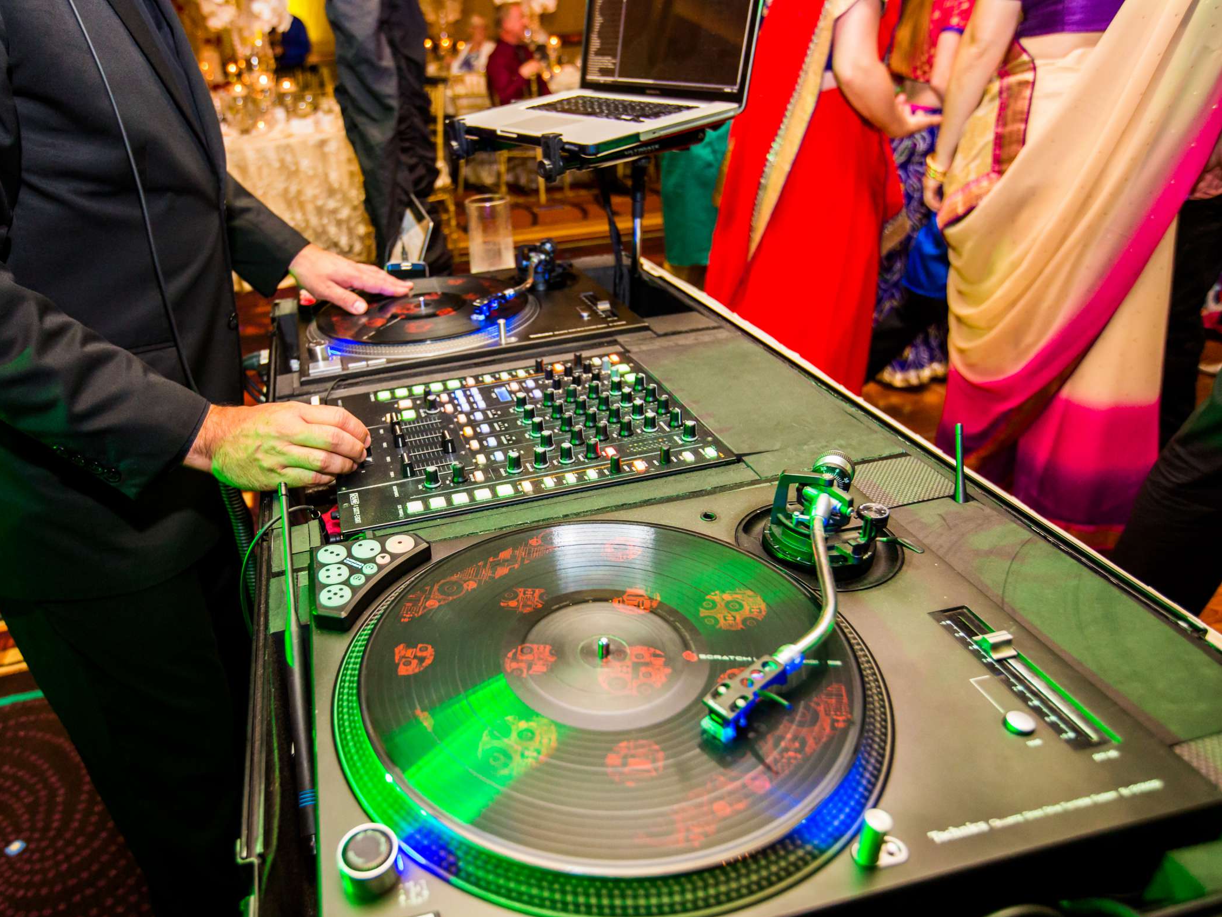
**Question:** How far back from the lens is the laptop stand?
**Answer:** approximately 1015 mm

**Question:** How far off is the laptop keyboard @ column 612, row 108 from the vinyl record @ column 606, row 721?
**Answer:** approximately 872 mm

**Question:** Which of the two, the turntable @ column 465, row 319 or the vinyl record @ column 606, row 721, is further from the camera?
**Answer:** the turntable

**Question:** Which of the laptop keyboard and the surface at column 1096, row 390 is at the front, depth-wise?
**Answer:** the laptop keyboard

**Question:** For this photo, is the surface at column 81, row 395 or the surface at column 55, row 600 closer to the camera?
**Answer:** the surface at column 81, row 395

**Question:** How far away from the viewer does the surface at column 19, row 17 sit?
**Answer:** approximately 749 mm

**Question:** Give an estimate of the distance between the surface at column 1096, row 390 and the turntable @ column 465, row 319.
**Answer:** approximately 999 mm

